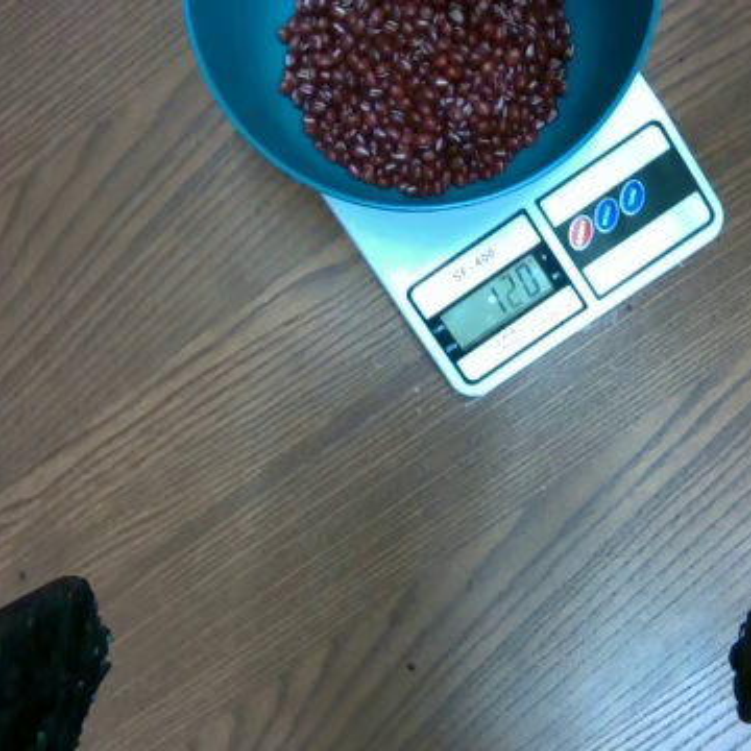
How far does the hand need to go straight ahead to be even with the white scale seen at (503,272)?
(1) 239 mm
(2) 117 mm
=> (1) 239 mm
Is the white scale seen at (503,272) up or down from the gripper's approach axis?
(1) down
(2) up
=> (1) down
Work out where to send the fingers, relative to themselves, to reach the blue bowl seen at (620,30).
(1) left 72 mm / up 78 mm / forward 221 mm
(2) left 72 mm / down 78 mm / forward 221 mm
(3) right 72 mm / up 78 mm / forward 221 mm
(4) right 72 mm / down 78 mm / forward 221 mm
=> (3) right 72 mm / up 78 mm / forward 221 mm
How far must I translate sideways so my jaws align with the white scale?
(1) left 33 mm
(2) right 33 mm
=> (2) right 33 mm
